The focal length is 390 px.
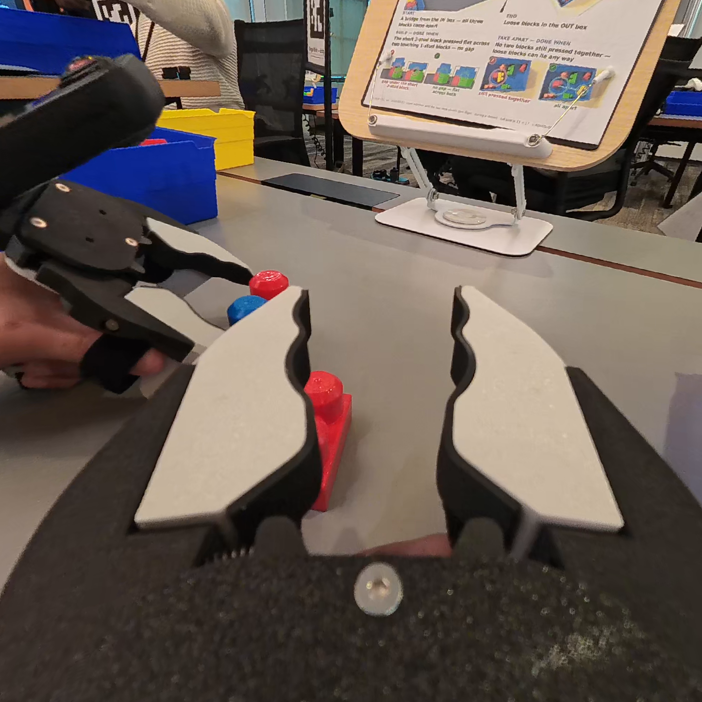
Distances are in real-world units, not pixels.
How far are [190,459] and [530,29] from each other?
0.504 meters

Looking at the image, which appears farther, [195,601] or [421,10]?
[421,10]

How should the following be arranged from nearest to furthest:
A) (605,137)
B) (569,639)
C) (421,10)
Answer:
(569,639) → (605,137) → (421,10)

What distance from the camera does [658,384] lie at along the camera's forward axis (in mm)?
265

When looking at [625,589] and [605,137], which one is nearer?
[625,589]

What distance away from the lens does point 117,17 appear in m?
1.067

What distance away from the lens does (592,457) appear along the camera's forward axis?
0.225ft

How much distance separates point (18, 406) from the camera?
26.1cm

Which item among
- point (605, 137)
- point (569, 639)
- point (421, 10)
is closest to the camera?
point (569, 639)

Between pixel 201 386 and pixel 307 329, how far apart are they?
45 millimetres

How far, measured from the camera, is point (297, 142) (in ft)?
4.831

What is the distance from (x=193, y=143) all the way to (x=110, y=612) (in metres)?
0.535

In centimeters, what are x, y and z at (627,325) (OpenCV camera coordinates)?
(24.8, -2.4, 32.8)

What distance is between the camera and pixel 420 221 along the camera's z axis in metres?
0.542

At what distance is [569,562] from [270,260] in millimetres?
420

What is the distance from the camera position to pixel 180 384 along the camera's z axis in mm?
90

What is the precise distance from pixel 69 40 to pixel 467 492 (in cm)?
114.9

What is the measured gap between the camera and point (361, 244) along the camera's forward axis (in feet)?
1.571

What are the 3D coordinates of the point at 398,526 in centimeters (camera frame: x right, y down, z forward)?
(2.4, 8.2, 19.1)

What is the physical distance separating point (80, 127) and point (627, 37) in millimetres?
451

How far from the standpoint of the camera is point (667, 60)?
1.189m

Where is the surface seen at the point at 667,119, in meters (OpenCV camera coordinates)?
(1.465, -1.071, 1.597)
